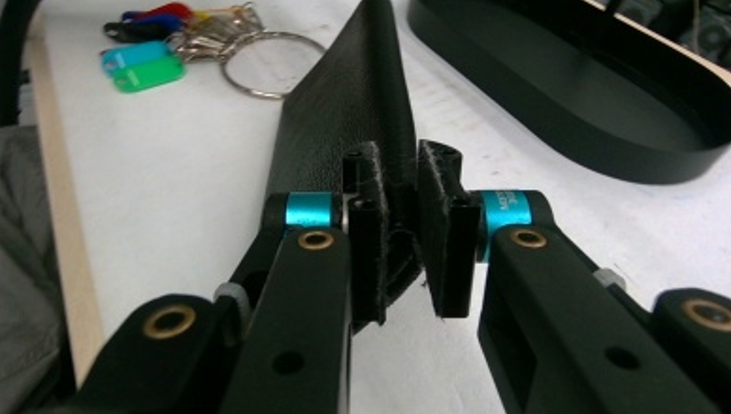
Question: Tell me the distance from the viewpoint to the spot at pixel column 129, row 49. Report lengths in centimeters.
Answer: Depth: 28.6 centimeters.

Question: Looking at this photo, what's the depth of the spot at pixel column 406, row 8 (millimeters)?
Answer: Looks like 401 millimeters.

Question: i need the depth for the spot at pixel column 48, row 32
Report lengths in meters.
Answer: Around 0.313 meters.

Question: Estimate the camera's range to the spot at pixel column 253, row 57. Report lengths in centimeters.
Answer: Approximately 31.8 centimeters.

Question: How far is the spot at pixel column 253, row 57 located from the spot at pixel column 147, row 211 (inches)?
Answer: Roughly 6.3 inches.

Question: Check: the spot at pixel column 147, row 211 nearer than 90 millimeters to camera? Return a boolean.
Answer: False

